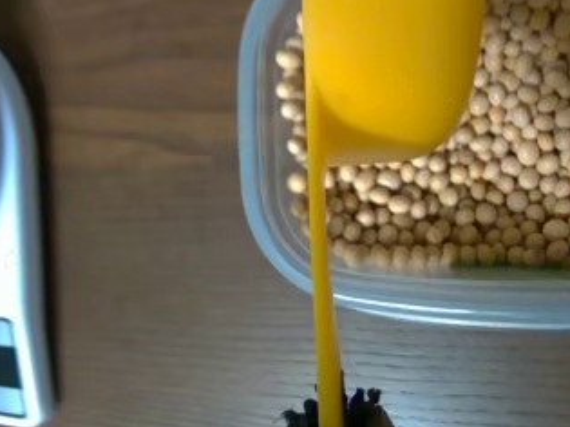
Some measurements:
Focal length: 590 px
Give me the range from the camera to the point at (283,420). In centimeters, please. Estimated at 26.8 cm.
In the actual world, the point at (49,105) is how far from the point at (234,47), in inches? About 4.4 in apart.
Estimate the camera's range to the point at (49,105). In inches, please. That's 12.5 in.
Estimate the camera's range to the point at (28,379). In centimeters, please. About 30.7 cm from the camera.
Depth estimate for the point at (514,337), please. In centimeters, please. Close to 22.7 cm.
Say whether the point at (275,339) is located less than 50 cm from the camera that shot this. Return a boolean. True
